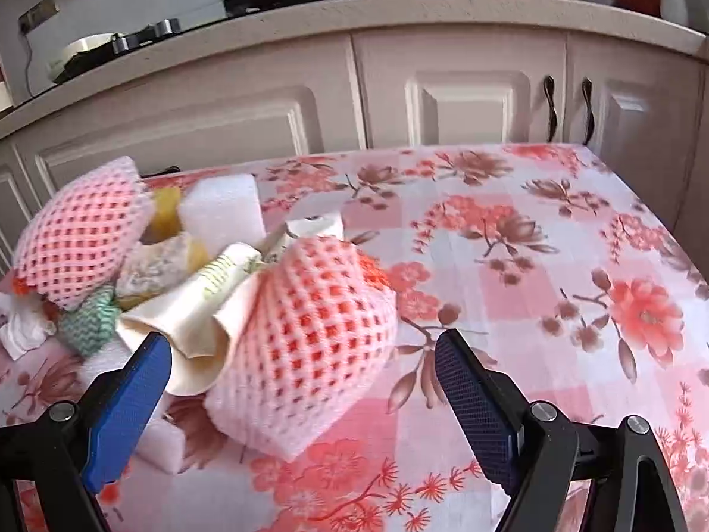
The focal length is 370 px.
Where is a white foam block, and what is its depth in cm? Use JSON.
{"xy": [219, 210], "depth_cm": 27.9}
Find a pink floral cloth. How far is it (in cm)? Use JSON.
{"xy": [527, 248], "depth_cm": 26.0}
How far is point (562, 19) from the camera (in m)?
0.303
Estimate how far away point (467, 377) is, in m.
0.090
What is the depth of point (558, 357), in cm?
17.5
